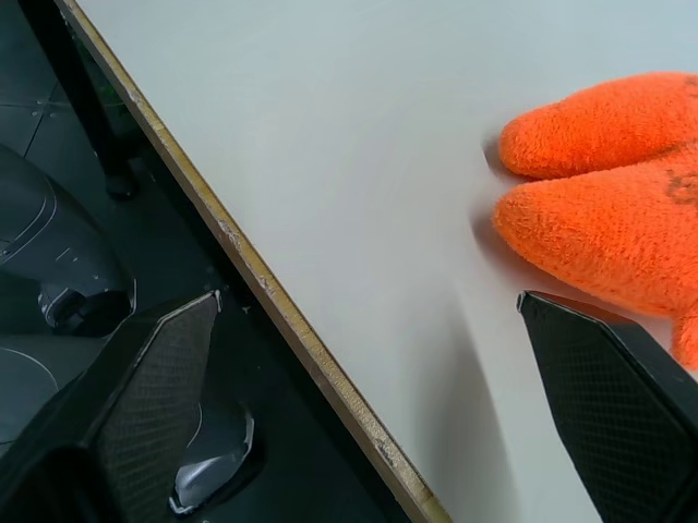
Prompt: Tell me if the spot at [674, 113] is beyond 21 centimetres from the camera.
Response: No.

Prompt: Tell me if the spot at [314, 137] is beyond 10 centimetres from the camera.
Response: Yes.

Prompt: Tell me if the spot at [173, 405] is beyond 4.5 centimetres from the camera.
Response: Yes.

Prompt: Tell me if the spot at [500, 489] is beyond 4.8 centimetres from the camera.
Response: Yes.

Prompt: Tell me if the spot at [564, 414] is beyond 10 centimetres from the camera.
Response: No.

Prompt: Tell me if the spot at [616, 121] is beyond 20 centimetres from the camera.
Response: No.

